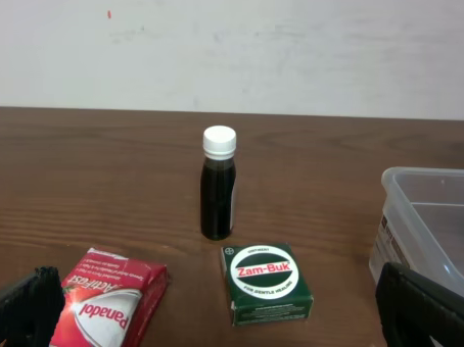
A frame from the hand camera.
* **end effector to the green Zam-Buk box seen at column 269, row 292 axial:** 11.9 cm.
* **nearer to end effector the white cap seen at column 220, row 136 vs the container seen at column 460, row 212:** The white cap.
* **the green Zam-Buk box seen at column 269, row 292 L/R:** Right.
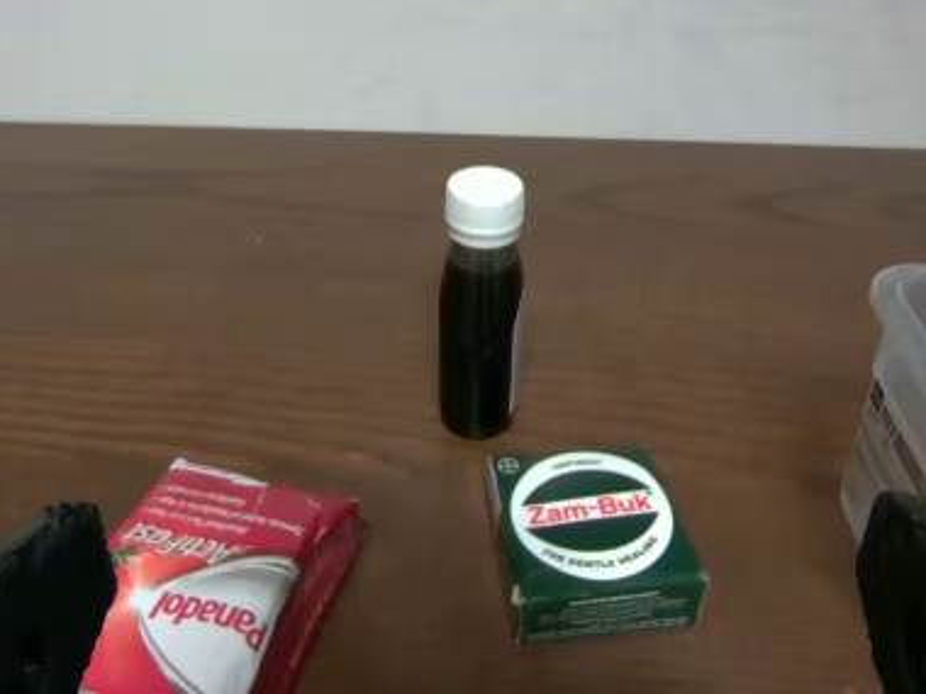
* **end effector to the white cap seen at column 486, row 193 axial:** 20.0 cm.
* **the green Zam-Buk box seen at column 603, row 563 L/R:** Right.
